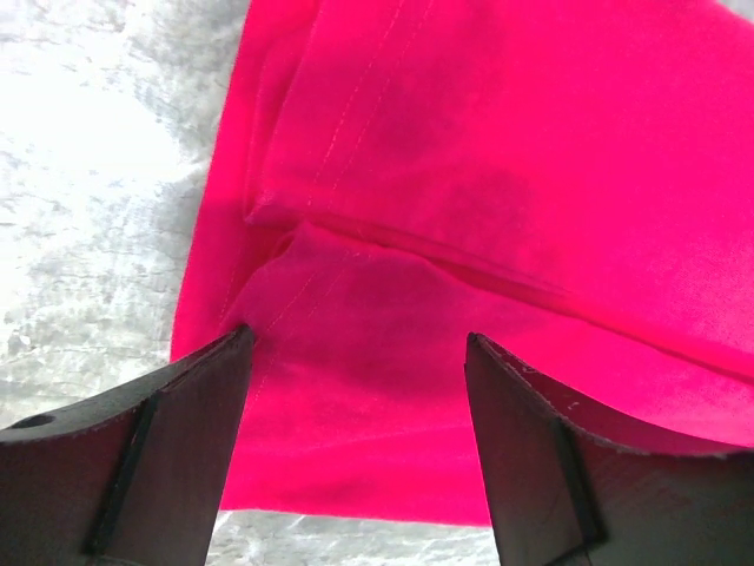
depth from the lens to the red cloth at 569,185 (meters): 0.13
